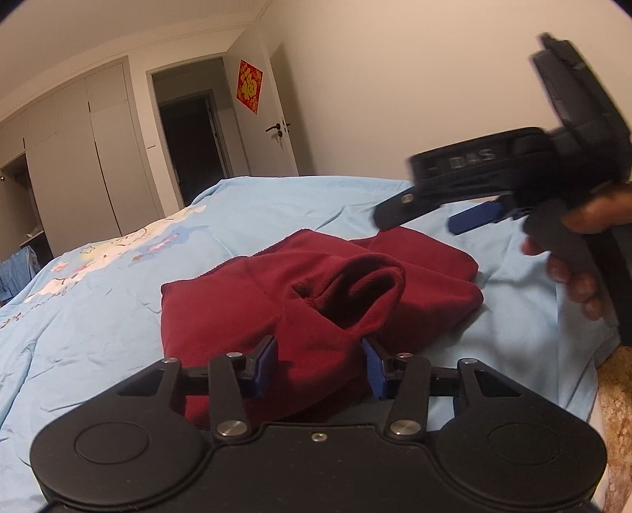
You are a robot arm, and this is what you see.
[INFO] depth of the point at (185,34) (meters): 2.09
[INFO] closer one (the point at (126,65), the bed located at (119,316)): bed located at (119,316)
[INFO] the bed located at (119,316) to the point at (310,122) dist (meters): 2.46
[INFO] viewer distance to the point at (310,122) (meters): 2.40
